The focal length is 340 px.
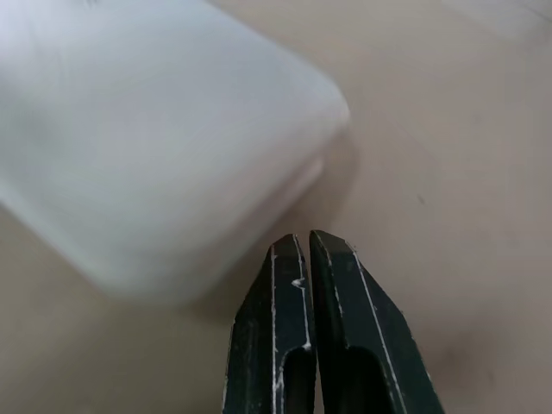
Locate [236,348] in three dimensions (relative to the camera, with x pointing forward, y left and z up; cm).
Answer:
(6.0, 0.6, -2.5)

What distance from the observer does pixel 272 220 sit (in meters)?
0.096

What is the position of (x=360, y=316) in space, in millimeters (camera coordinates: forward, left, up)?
(62, -16, -20)

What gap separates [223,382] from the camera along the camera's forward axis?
0.206ft

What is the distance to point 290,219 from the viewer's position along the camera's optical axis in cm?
9.9

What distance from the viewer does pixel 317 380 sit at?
0.227 feet

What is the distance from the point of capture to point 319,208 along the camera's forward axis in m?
0.107

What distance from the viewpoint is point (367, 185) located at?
114mm

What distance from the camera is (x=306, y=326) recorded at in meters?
0.060

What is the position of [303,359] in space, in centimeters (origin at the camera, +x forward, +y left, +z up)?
(5.8, -0.5, -2.6)

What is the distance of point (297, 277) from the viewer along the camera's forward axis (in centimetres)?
7.0

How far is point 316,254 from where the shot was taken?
8.0cm

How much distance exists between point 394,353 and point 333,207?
0.185ft

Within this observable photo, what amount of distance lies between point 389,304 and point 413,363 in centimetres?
1.2
